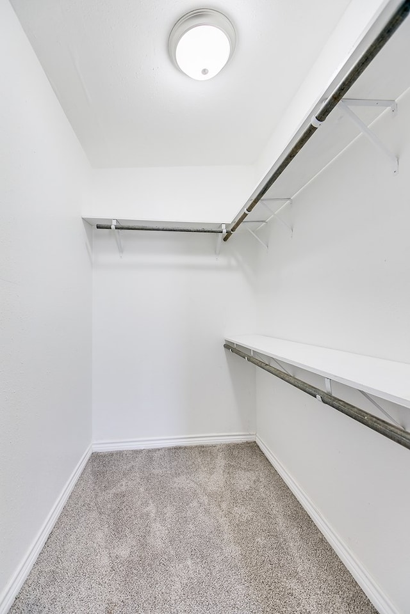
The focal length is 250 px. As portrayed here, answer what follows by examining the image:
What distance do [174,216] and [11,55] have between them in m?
1.24

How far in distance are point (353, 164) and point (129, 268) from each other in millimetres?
1712

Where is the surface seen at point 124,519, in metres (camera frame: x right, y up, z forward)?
(-0.45, -1.19, 1.40)

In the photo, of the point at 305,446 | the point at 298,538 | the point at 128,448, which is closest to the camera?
the point at 298,538

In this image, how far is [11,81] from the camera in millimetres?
1046

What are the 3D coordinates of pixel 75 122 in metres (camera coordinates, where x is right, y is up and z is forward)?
(-0.84, 1.20, 1.64)

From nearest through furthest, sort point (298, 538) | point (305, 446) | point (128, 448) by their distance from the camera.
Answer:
point (298, 538)
point (305, 446)
point (128, 448)

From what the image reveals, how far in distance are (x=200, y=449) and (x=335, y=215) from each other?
2010 mm

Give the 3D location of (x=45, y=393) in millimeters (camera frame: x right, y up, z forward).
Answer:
(-825, -445, 1301)

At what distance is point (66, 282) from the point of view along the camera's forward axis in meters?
1.58

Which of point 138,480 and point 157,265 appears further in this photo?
point 157,265

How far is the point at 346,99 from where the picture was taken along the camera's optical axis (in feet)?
2.92

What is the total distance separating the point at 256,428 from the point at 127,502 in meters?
1.21

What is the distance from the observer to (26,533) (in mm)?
1102

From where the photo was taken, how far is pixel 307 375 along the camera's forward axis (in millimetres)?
1484

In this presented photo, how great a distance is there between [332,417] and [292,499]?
0.67 meters

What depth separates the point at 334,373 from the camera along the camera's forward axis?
32.1 inches

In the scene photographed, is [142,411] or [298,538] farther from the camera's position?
[142,411]

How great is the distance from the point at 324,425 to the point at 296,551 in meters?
0.59

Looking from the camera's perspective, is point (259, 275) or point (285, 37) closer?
point (285, 37)

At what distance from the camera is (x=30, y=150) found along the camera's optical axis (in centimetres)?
118

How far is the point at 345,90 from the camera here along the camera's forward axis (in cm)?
76

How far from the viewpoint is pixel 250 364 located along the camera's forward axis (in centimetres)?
232
